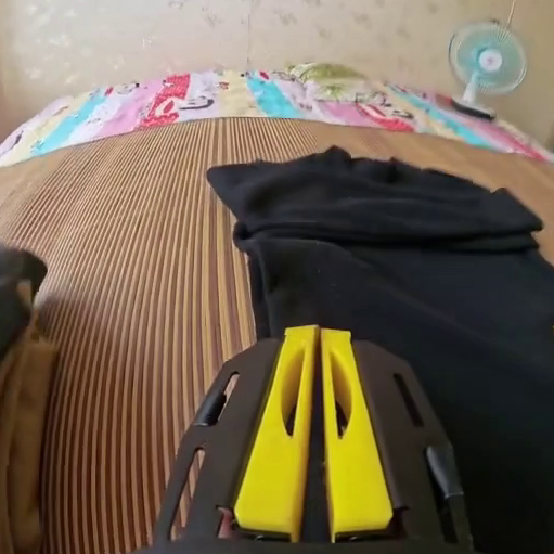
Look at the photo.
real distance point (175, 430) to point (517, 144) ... 1470 millimetres
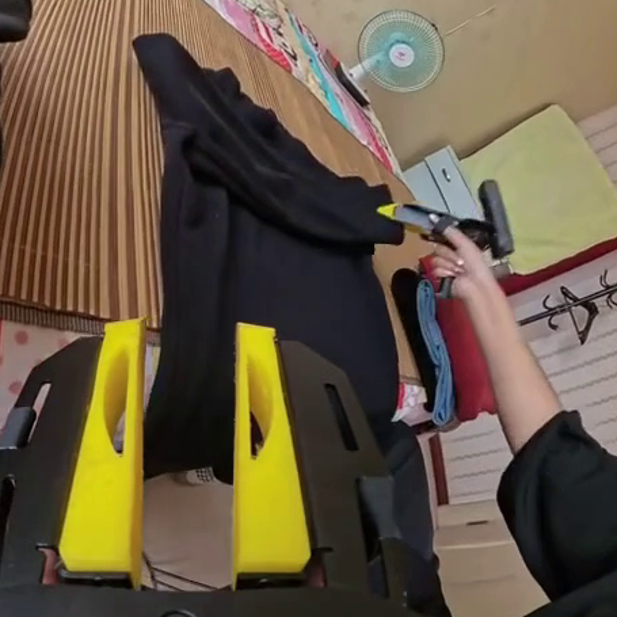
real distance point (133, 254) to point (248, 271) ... 131 millimetres
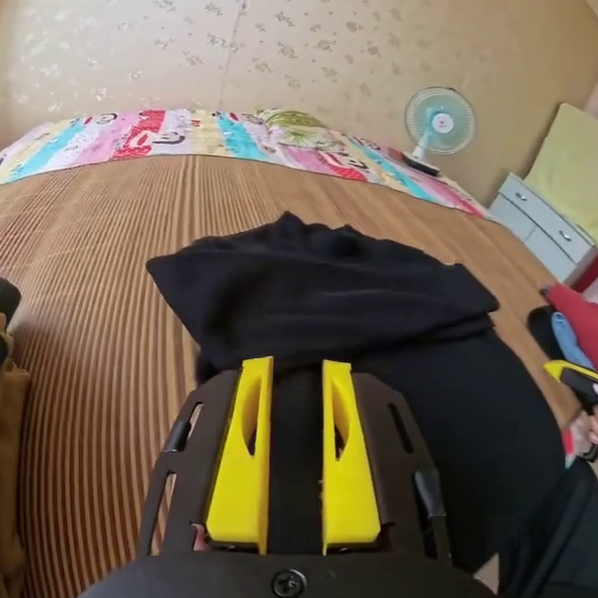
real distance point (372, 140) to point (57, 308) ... 1807 millimetres
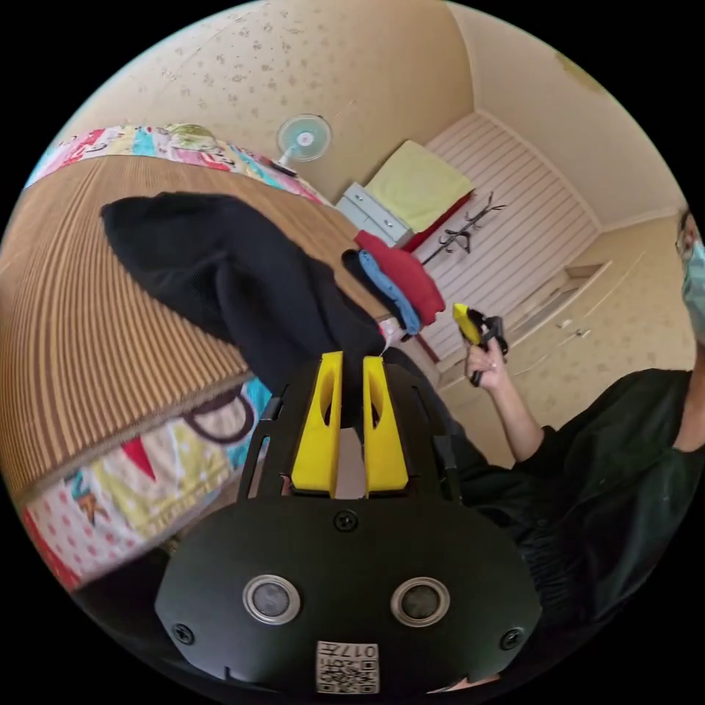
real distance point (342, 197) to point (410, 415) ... 2660 millimetres
